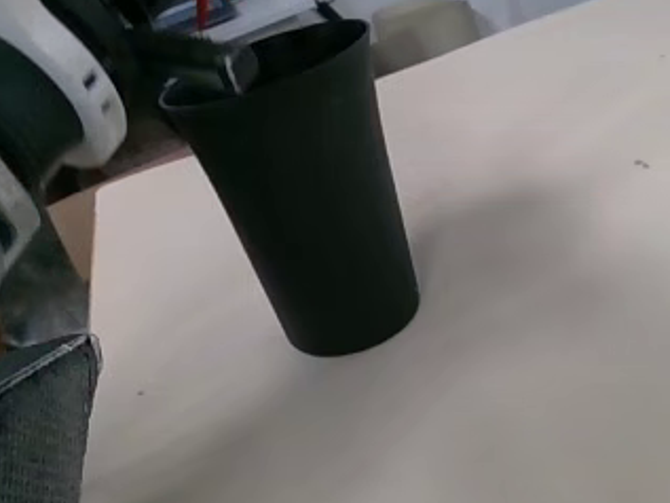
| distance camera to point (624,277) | 31.1 centimetres |
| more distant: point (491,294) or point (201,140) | point (491,294) |
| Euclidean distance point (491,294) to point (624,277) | 5.0 centimetres |
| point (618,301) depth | 30.0 centimetres |
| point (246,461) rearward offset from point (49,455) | 20.9 centimetres |
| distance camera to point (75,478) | 8.6 centimetres |
